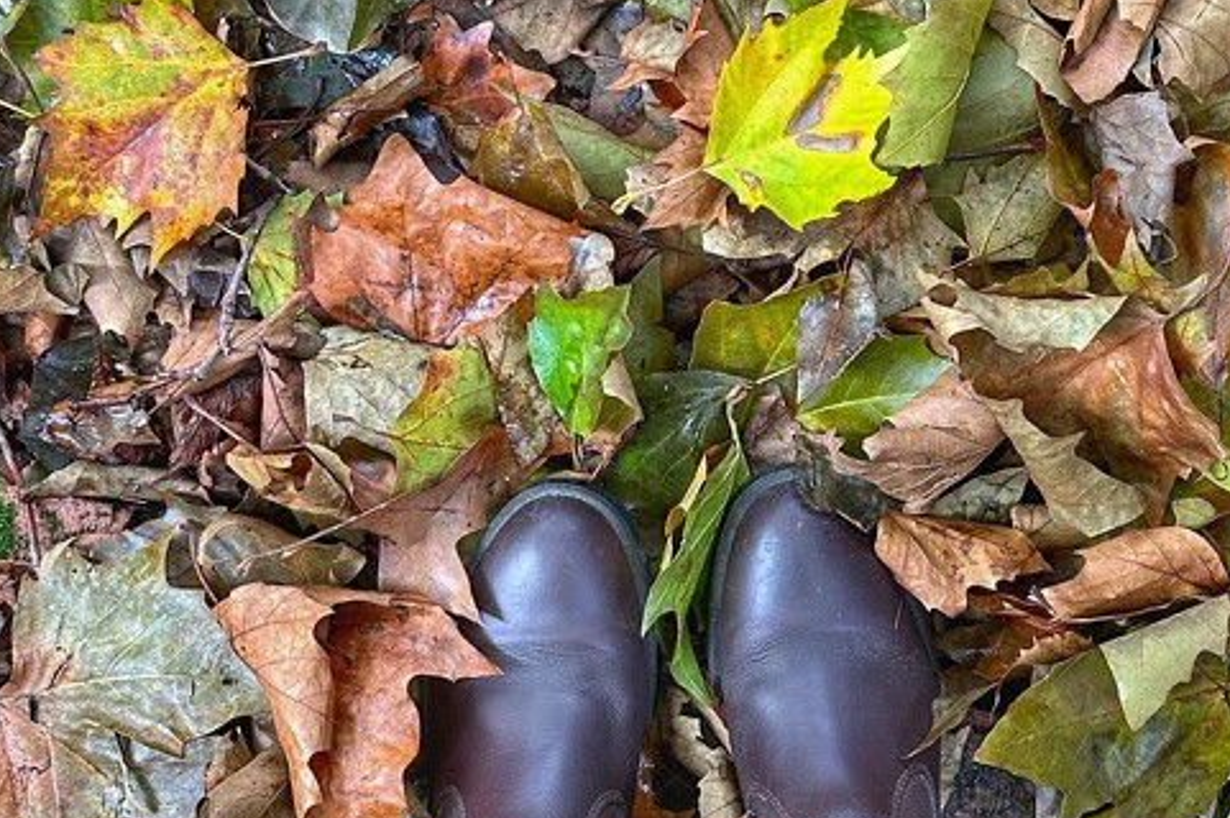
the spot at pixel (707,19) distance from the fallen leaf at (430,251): 17.7 cm.
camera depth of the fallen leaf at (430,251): 98.8 cm.
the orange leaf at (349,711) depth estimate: 96.6 cm.
